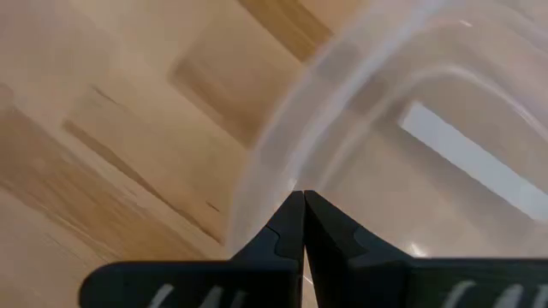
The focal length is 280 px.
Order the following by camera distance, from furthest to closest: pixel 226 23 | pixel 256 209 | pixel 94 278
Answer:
pixel 256 209, pixel 226 23, pixel 94 278

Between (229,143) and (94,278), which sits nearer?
(94,278)

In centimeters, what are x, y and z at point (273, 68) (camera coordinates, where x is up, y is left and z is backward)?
(3.7, 0.2, -11.7)

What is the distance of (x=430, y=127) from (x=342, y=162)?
4.4cm

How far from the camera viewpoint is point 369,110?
0.426 ft

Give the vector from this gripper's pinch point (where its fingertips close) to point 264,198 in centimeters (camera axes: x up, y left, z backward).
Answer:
(-0.2, 1.7, -2.8)

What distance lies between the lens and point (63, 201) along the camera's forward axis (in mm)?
131

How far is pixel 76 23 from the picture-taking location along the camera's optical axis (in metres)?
0.11

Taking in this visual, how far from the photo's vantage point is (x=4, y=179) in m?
0.13

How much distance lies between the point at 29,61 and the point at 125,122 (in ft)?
0.14

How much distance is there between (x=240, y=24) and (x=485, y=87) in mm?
114

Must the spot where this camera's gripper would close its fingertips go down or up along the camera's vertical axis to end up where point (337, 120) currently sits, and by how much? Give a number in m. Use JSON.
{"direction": "up", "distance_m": 0.036}

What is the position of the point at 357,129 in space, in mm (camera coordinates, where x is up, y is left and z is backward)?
(13, -38, -133)

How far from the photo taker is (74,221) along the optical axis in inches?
5.28

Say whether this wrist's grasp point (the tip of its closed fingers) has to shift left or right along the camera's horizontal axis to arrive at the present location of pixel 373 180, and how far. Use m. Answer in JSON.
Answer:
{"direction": "right", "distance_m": 0.036}

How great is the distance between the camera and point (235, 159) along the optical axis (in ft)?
0.42

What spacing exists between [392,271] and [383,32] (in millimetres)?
106

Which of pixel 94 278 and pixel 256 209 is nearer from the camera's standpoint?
pixel 94 278

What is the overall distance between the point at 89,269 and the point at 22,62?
0.10m

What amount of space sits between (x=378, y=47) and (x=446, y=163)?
66 mm

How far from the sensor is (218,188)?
13.0 centimetres

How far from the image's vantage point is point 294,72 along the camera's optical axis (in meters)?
0.12

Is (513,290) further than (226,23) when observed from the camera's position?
No

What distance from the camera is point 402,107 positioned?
129 millimetres

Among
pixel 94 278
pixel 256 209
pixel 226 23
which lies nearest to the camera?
pixel 94 278

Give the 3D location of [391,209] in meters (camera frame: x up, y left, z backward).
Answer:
(-0.027, -0.057, -0.139)

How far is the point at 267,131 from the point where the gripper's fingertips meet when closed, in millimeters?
38
